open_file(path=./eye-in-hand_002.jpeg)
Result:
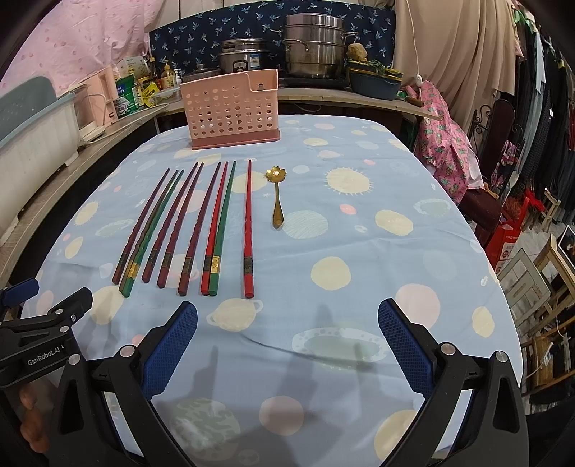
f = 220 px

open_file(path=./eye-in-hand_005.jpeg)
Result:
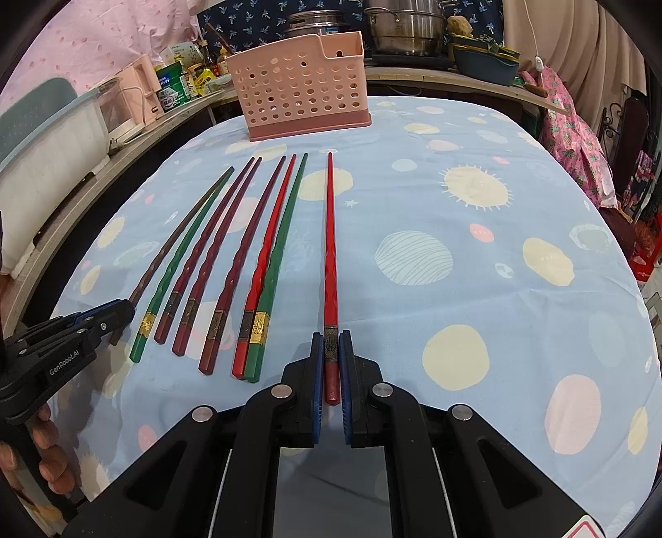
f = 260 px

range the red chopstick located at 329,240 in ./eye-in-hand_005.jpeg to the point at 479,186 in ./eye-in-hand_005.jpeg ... 14.5 cm
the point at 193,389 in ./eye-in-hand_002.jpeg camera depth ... 12.3 cm
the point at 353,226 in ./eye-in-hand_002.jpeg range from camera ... 23.4 cm
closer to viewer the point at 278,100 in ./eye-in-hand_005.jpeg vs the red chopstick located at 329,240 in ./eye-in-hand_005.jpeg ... The red chopstick located at 329,240 in ./eye-in-hand_005.jpeg
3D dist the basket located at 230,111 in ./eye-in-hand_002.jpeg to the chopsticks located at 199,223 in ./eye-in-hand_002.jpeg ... 24.7 cm
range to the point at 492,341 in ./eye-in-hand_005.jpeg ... 11.2 cm
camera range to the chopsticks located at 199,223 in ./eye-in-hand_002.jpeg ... 23.9 cm
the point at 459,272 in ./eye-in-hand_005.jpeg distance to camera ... 14.2 cm
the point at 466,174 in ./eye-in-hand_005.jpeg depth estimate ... 20.4 cm
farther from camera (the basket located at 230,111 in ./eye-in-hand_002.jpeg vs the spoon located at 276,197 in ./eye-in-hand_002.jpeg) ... The basket
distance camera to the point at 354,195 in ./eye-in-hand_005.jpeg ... 20.2 cm
